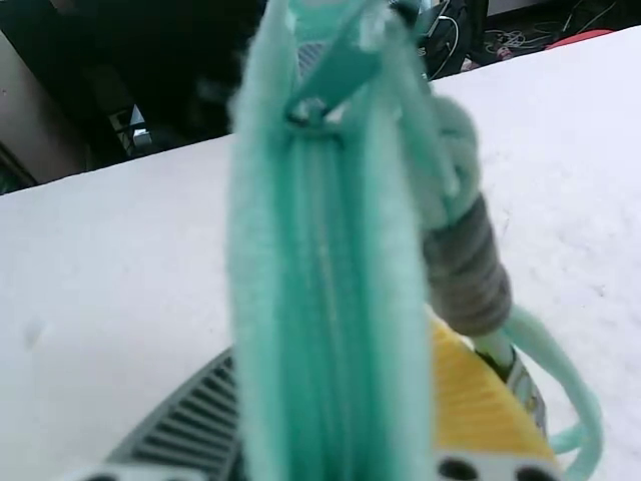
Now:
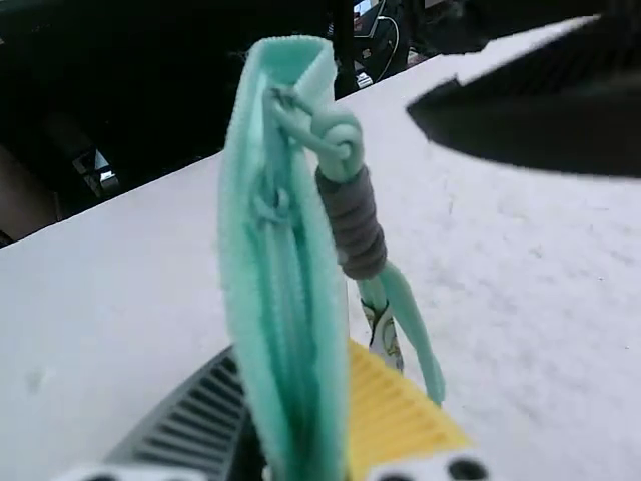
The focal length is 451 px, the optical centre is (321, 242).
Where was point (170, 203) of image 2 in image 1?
[201, 172]
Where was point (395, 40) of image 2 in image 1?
[453, 42]
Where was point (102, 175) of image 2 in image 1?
[136, 131]
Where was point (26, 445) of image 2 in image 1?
[10, 404]
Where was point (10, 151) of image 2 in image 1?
[49, 96]
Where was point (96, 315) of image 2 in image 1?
[106, 276]
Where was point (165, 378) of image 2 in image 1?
[168, 358]
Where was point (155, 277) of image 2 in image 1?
[174, 246]
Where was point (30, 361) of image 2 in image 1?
[30, 313]
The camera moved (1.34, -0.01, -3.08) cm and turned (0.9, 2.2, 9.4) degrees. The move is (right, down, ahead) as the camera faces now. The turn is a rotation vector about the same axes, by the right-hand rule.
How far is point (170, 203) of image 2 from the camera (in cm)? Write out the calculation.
In image 1: (201, 172)
Lens distortion: small
Corrected for the turn = (201, 172) rotated by (-0.9, -2.2, -9.4) degrees = (173, 201)
Shift in x = 173 − 170 = 3 px, too small to triangulate
Depth ≈ 45.7 cm
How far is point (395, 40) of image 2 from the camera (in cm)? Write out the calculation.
In image 1: (453, 42)
Lens distortion: small
Corrected for the turn = (453, 42) rotated by (-0.9, -2.2, -9.4) degrees = (400, 35)
Shift in x = 400 − 395 = 5 px, too small to triangulate
Depth ≈ 138.7 cm
